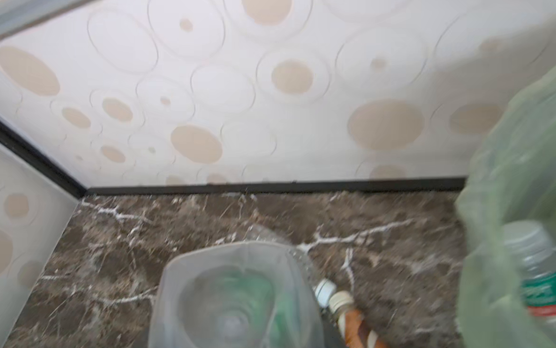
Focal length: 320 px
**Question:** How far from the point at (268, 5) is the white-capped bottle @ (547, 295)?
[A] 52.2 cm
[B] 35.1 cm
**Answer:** B

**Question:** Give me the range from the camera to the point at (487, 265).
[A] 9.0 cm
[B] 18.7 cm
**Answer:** B

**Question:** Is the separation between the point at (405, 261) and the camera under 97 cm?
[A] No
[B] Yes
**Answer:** B

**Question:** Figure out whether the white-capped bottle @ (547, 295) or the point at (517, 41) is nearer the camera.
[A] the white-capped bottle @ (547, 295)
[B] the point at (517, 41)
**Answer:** A

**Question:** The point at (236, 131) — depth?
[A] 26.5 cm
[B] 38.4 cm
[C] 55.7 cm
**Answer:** C

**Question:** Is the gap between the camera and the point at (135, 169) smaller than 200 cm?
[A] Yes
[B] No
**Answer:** A

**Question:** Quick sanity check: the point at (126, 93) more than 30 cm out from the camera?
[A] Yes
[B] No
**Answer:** A

